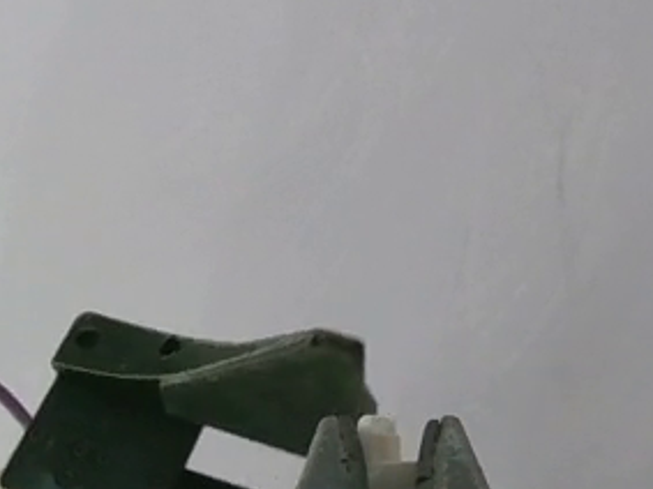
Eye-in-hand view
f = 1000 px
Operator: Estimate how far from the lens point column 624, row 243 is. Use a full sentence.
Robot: In this image, the depth of point column 624, row 243 is roughly 0.816 m.
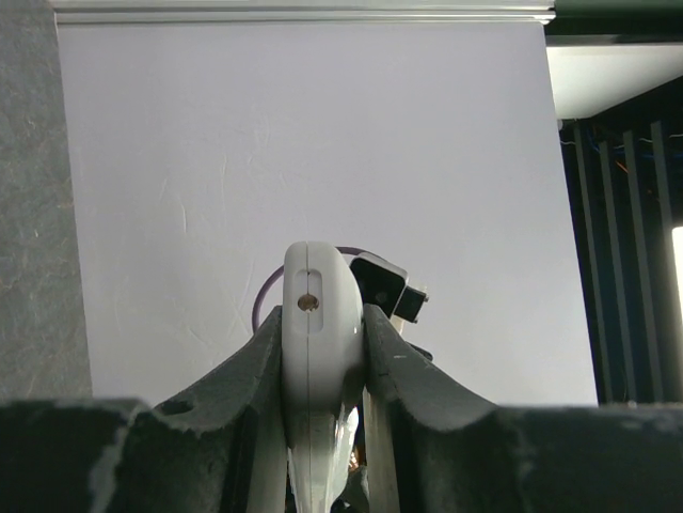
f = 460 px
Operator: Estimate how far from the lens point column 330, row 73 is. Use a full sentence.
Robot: In this image, the depth of point column 330, row 73 is roughly 0.864 m.
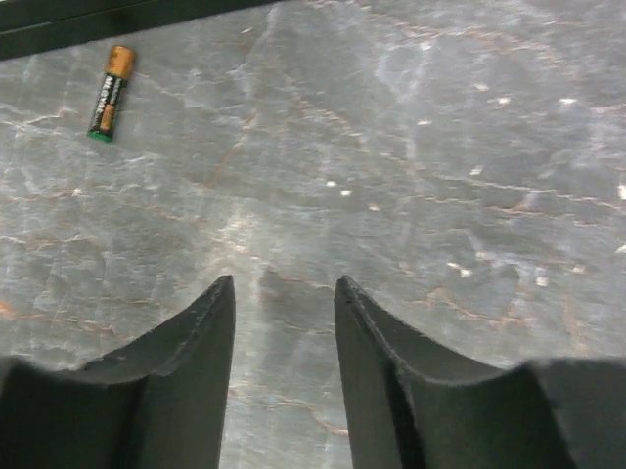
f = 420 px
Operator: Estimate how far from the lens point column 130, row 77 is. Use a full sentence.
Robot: In this image, the depth of point column 130, row 77 is roughly 0.187 m.
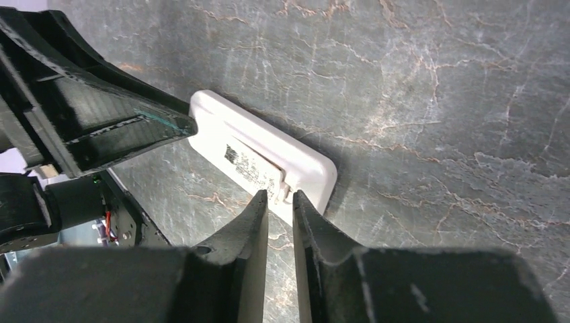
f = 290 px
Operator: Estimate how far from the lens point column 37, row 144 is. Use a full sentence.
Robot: In this image, the depth of point column 37, row 144 is roughly 0.178 m.
